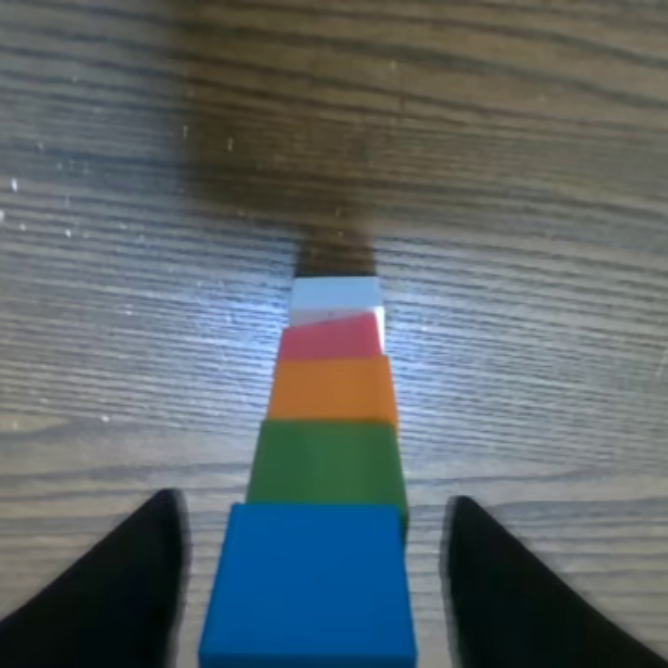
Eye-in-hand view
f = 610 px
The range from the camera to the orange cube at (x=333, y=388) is thirteen centimetres.
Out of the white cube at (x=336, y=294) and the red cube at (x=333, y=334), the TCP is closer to the red cube.
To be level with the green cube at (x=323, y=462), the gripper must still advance one centimetre.
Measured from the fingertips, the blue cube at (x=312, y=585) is two centimetres away.
